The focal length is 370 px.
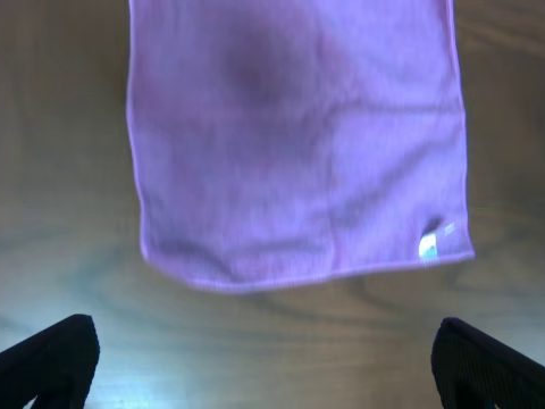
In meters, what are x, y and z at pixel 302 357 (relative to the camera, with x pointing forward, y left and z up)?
(0.288, -0.023, -0.119)

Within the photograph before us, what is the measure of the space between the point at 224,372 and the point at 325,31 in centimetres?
28.1

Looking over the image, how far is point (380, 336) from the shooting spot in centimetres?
31.0

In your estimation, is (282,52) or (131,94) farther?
(282,52)

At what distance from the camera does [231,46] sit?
282mm

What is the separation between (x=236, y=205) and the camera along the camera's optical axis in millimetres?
276

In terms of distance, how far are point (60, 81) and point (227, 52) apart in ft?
0.394

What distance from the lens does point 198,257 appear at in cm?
26.7

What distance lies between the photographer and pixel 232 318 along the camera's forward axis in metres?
0.273

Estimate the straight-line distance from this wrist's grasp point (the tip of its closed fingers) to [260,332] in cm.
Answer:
19.4

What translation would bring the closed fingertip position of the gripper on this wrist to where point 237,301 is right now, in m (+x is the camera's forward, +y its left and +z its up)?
(0.180, 0.022, -0.039)

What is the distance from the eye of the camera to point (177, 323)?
0.855 feet

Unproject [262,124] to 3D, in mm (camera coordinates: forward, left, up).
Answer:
(286, 8, 62)

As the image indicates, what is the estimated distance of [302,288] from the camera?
29.1 cm

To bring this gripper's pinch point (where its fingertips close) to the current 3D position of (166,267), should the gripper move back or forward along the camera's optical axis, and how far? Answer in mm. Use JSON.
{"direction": "forward", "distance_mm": 165}

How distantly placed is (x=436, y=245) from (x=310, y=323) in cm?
13.3

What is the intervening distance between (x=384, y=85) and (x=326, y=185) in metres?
0.105

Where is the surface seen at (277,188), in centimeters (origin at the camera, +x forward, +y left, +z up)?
(28.6, -0.4, 1.3)

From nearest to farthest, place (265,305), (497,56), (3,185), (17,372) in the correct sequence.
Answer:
(17,372), (3,185), (265,305), (497,56)

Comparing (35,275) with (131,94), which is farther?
(131,94)

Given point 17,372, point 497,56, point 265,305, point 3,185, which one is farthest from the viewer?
point 497,56

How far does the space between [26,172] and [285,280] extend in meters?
0.194

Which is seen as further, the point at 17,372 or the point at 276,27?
the point at 276,27

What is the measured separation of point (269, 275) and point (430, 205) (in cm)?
16.0

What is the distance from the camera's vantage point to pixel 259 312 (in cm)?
28.0

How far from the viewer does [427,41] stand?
0.338 meters

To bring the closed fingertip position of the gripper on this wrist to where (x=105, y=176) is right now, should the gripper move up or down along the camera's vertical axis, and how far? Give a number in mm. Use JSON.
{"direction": "up", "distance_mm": 53}
